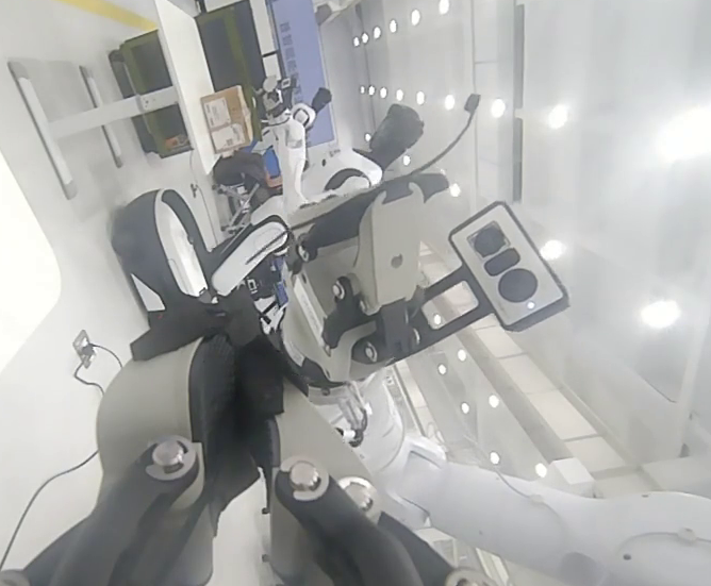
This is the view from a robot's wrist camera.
Determine whether point (543, 434) is positioned farther from the camera than point (18, 311). (Y/N)

Y

Could you estimate how far point (318, 429) is from the camera, in meters?

0.10 m

Looking at this photo, what's the depth of point (645, 409), in meters?

4.91 m

